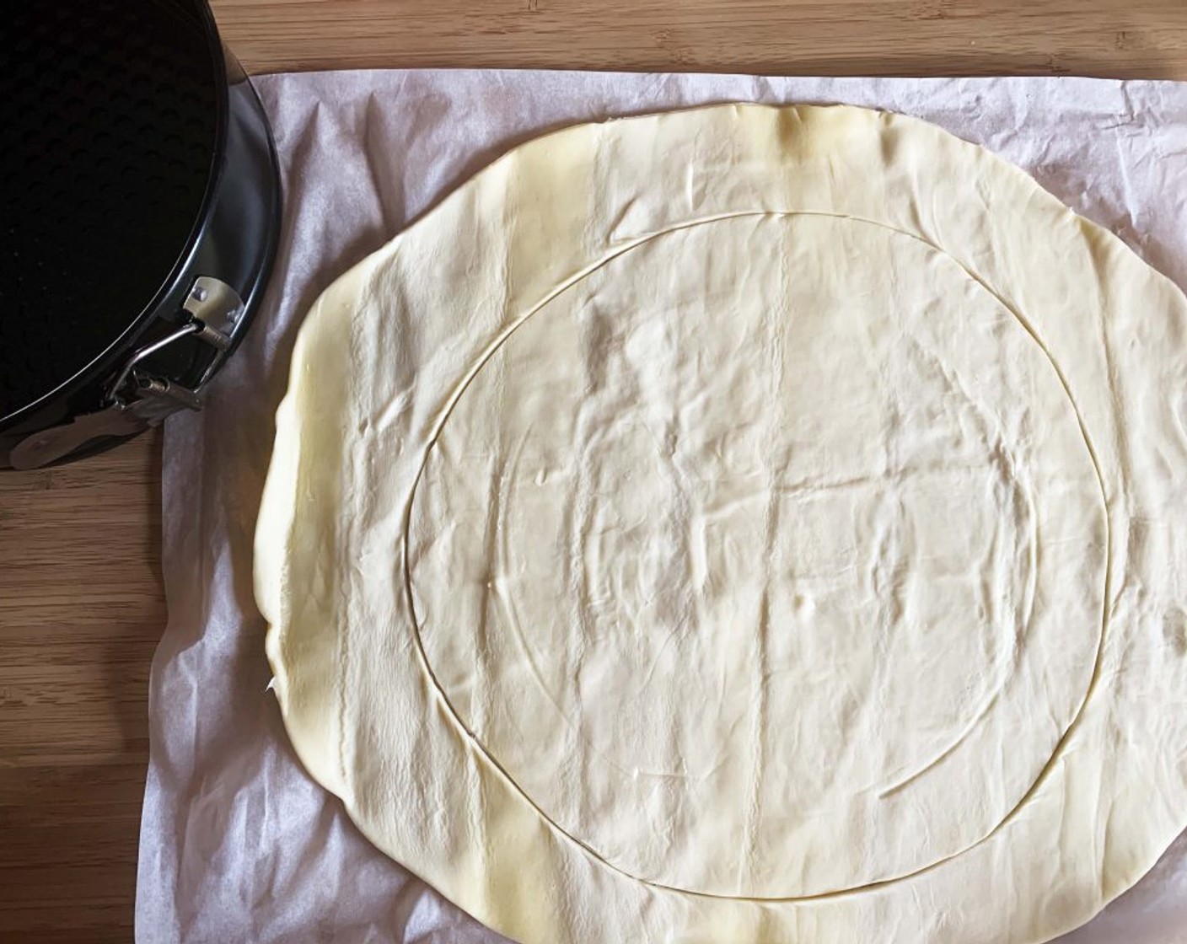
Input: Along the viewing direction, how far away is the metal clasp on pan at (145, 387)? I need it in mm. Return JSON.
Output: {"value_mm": 420}
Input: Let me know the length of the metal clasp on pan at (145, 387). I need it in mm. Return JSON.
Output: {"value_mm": 85}
